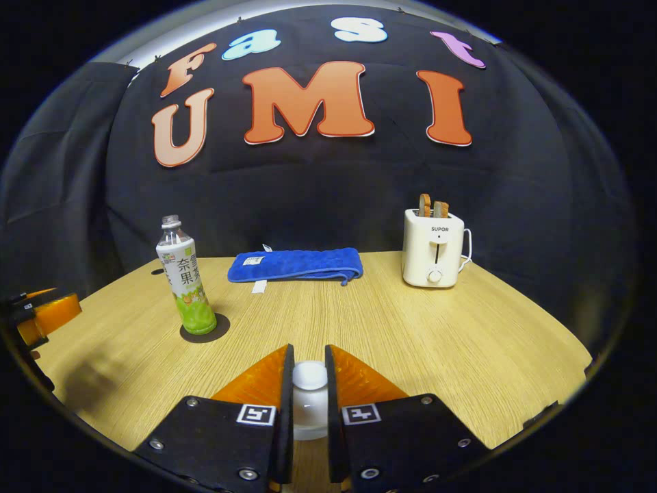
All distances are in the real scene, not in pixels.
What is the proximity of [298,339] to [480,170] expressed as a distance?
0.852 meters

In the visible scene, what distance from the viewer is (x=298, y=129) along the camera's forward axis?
580 mm

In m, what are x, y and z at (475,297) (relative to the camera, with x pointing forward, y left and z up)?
(0.401, -0.338, -0.125)

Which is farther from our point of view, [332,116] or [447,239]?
[332,116]

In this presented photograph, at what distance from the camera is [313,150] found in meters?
0.615

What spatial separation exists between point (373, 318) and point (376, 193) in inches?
18.19

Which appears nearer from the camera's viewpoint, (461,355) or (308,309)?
(461,355)

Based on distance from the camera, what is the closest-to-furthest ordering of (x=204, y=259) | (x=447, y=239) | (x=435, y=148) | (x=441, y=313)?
1. (x=441, y=313)
2. (x=447, y=239)
3. (x=435, y=148)
4. (x=204, y=259)

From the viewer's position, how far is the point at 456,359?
0.228 m

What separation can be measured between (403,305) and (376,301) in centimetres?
5.8

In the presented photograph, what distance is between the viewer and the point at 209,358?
0.244 metres

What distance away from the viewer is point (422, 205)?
1.855 ft

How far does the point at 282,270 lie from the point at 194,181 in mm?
466

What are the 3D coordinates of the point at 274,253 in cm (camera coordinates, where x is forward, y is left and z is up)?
(67.1, 17.0, -2.5)

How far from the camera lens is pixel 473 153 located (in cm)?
60.2

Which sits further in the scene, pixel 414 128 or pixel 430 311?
pixel 414 128

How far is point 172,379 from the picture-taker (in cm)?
18.2

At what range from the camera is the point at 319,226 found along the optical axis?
0.714 metres

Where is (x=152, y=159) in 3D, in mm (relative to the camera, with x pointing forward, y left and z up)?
(546, 628, 374)

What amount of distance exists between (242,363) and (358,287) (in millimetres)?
329

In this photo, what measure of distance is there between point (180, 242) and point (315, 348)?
253 millimetres

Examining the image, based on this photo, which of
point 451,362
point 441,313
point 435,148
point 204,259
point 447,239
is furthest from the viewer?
point 204,259

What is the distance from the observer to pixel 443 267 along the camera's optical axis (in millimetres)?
452
